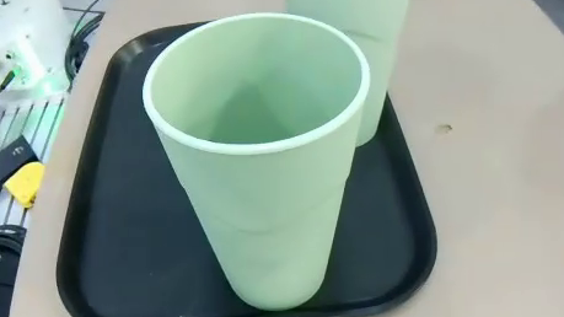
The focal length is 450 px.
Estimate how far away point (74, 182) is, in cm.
31.8
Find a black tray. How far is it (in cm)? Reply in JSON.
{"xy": [137, 268], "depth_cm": 29.0}
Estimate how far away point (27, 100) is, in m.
0.61
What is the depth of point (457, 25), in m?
0.47
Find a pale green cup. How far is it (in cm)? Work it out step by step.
Pixel: (253, 97)
Endpoints: (217, 256), (272, 14)
Size in pixels = sqrt((272 - 217)**2 + (256 - 14)**2) = 248 px
Real size ~ 11.9 cm
Distance = focal length * real size / size in pixels = 450 * 11.9 / 248 = 21.6 cm
